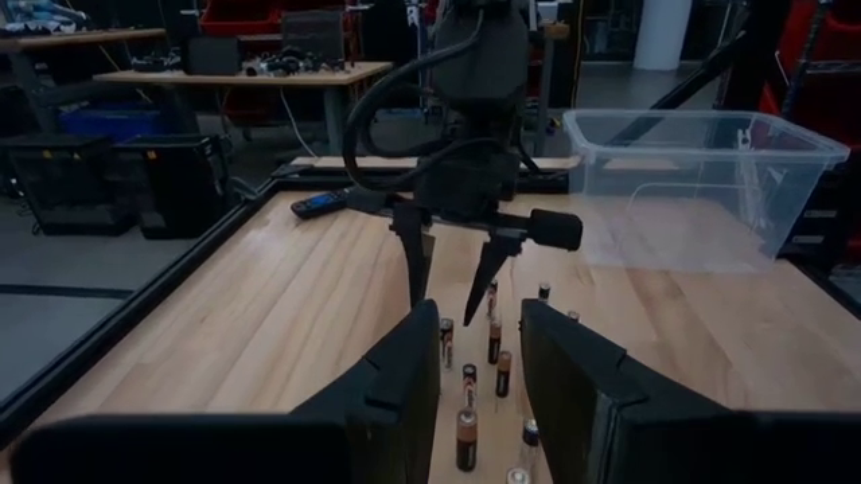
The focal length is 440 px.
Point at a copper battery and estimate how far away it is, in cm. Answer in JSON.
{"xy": [467, 417], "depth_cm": 28.2}
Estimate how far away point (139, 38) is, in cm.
303.3
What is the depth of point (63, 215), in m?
2.46
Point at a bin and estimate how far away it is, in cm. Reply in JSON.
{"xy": [689, 206], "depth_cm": 46.9}
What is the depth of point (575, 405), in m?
0.07
